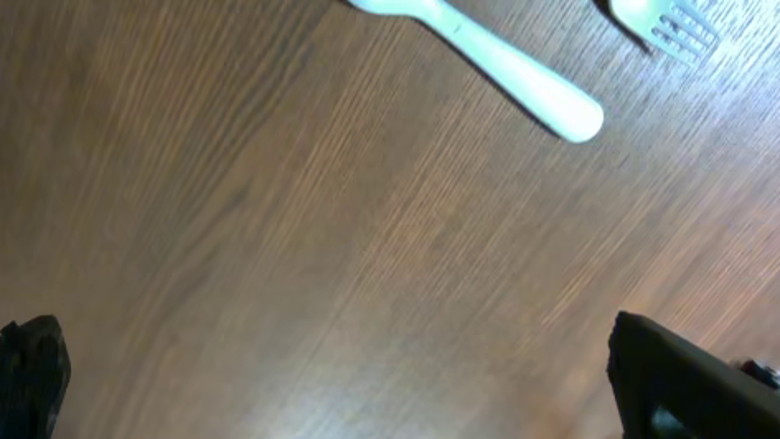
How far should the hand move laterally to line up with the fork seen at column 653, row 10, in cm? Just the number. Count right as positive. 14.2
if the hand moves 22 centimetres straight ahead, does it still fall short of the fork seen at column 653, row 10 no
